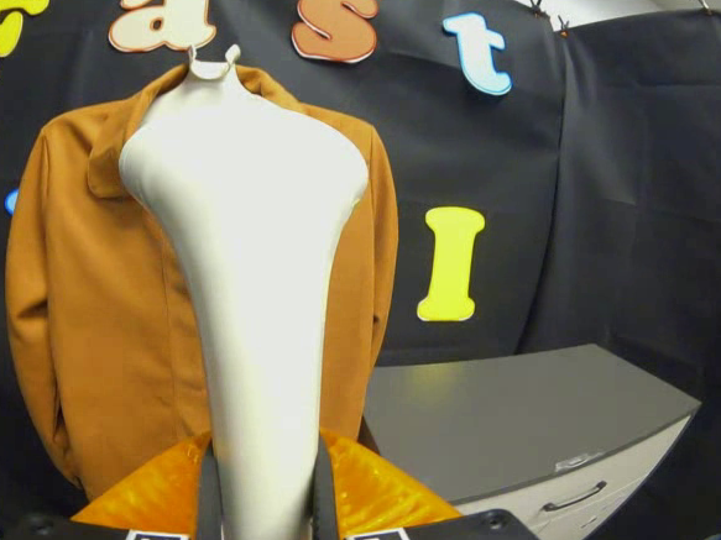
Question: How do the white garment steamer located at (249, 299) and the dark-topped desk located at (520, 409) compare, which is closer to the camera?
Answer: The white garment steamer is the nearer one.

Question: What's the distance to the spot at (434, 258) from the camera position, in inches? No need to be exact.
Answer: Looks like 38 inches.

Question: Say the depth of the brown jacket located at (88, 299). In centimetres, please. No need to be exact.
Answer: It's 34 centimetres away.

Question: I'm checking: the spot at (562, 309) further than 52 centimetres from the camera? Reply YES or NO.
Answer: YES

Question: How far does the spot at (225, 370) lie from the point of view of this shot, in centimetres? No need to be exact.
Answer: I'd say 10 centimetres.

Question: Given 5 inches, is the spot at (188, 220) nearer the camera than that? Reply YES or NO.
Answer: YES

